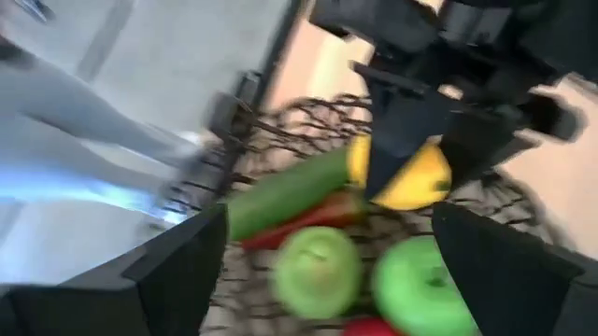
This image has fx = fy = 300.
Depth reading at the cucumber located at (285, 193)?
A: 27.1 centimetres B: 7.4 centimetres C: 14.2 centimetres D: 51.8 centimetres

A

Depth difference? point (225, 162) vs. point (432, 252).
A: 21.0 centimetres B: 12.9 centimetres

B

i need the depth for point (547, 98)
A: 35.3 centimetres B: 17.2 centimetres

B

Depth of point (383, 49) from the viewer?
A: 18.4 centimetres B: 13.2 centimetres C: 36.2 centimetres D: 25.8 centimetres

B

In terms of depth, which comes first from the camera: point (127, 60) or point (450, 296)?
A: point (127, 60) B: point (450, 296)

B

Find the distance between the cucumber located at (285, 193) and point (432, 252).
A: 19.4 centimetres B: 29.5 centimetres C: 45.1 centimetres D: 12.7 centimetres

D

